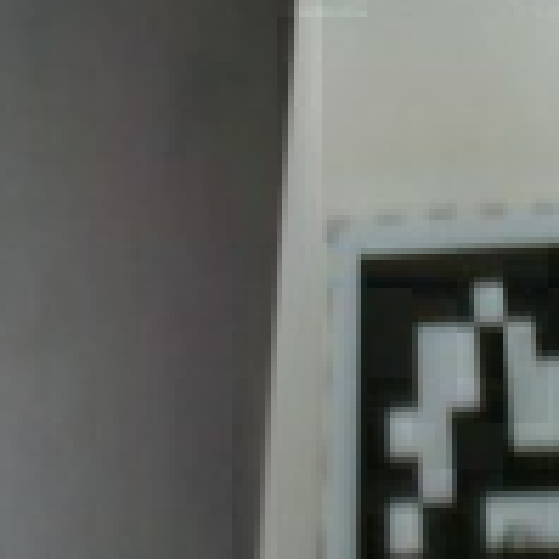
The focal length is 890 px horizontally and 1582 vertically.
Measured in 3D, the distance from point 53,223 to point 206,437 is 4 centimetres.
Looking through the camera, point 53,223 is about 18 centimetres away.
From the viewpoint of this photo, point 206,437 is 18 centimetres away.
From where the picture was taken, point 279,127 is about 17 centimetres away.
